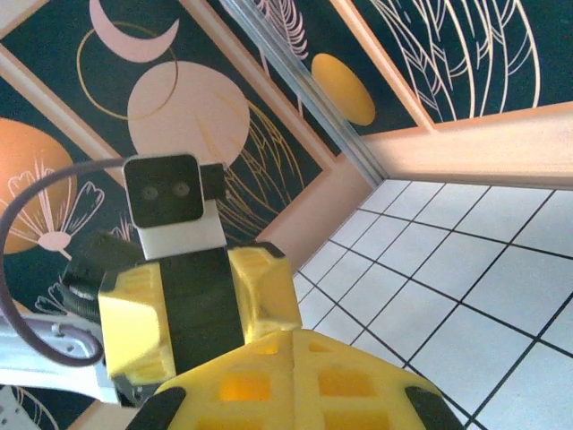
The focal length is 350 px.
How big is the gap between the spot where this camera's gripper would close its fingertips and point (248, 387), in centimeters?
2.4

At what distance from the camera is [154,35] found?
28.06 inches

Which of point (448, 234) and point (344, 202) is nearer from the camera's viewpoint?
point (448, 234)

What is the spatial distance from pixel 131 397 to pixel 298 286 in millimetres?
602

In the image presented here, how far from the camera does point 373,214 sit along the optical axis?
756mm

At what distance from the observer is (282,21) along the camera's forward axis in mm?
700

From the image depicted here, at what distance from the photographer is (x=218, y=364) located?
0.072 m

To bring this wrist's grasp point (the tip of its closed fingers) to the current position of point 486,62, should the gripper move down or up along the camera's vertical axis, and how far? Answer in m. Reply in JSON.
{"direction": "up", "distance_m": 0.225}

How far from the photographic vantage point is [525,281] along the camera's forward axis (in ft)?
1.293

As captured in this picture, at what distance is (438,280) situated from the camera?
48.8 centimetres

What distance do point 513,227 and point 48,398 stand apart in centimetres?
92.2

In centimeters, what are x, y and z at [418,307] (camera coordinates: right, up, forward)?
(17.9, -12.1, 47.8)

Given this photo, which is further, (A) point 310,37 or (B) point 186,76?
(B) point 186,76

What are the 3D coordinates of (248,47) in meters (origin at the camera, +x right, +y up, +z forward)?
(-0.083, 0.375, 0.768)

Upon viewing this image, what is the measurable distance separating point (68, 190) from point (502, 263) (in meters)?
0.765

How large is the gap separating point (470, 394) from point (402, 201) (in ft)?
1.393

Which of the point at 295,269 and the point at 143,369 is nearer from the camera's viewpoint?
the point at 143,369

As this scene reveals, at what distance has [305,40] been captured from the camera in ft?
2.282

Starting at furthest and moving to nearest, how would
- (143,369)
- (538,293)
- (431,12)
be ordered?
(431,12), (538,293), (143,369)

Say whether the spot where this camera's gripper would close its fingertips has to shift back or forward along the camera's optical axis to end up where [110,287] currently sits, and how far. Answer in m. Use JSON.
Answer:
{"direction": "forward", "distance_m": 0.061}

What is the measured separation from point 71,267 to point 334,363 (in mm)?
246

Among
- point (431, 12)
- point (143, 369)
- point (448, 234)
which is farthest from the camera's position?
point (448, 234)

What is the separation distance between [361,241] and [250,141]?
33.1 cm

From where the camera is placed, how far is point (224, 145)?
0.787m

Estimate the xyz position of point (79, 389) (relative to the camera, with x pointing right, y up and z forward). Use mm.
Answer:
(-175, -144, 296)

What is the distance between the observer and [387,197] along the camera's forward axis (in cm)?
76.8

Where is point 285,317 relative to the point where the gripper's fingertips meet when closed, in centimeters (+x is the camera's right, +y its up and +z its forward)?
(-0.3, -0.8, 5.8)
